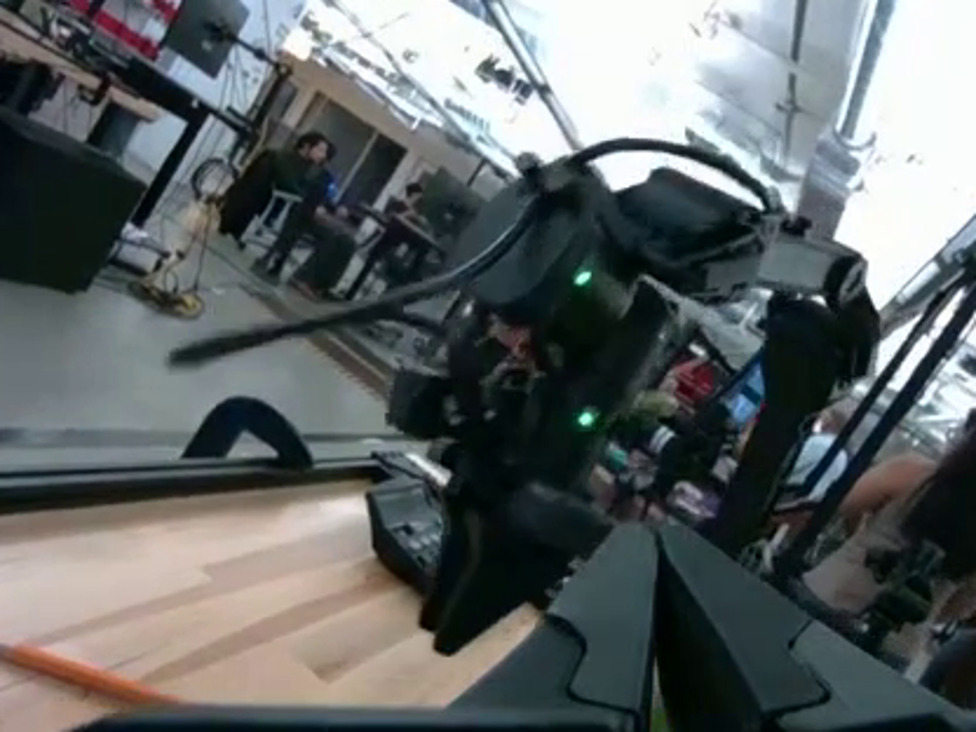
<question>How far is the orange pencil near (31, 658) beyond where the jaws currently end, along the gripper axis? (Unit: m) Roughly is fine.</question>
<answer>It's 0.19m.</answer>
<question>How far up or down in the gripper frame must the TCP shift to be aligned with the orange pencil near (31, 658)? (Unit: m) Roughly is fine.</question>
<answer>You'd move 0.16m down.</answer>
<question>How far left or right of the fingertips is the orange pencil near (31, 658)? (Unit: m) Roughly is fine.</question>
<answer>0.27m left.</answer>
